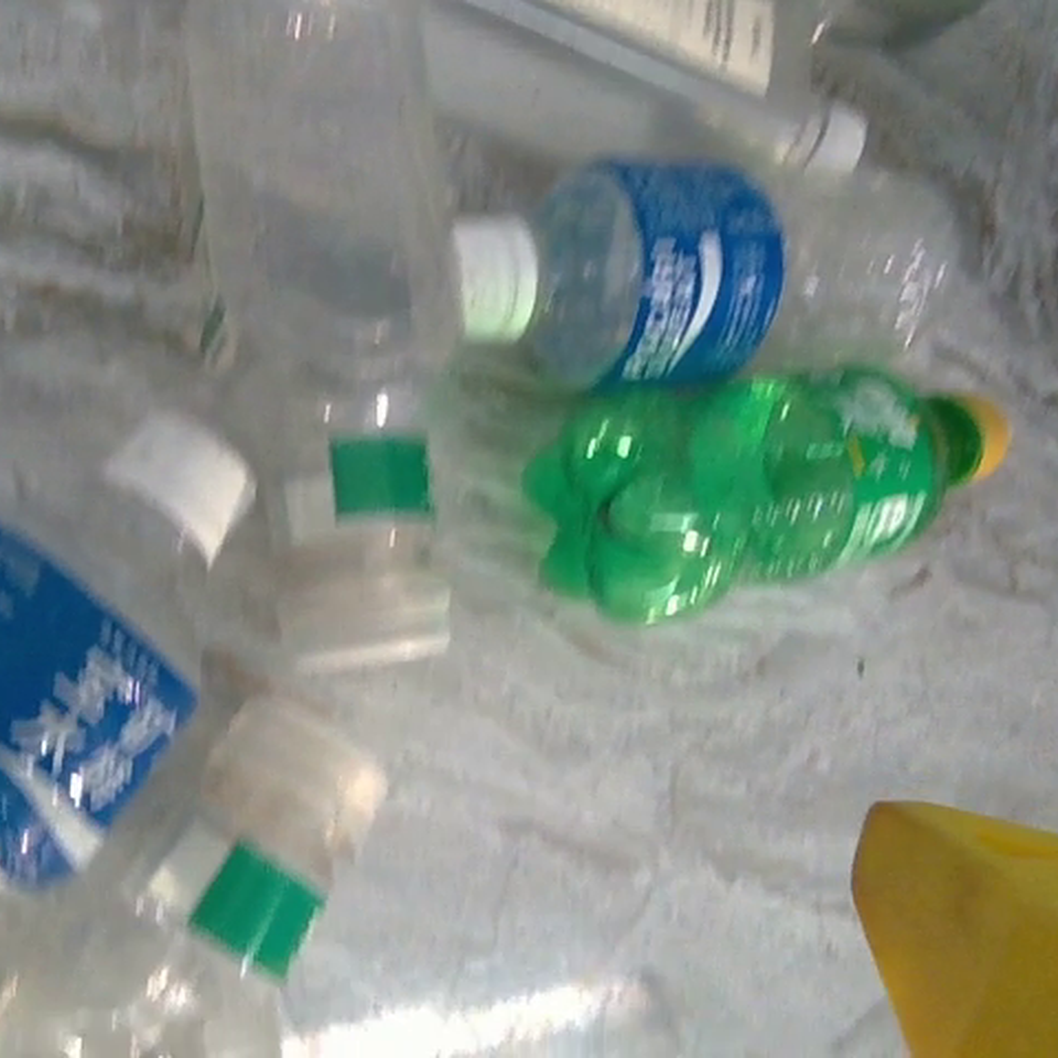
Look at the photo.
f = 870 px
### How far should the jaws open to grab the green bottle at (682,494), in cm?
~5.6 cm.

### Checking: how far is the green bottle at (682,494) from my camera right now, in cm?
~21.5 cm.

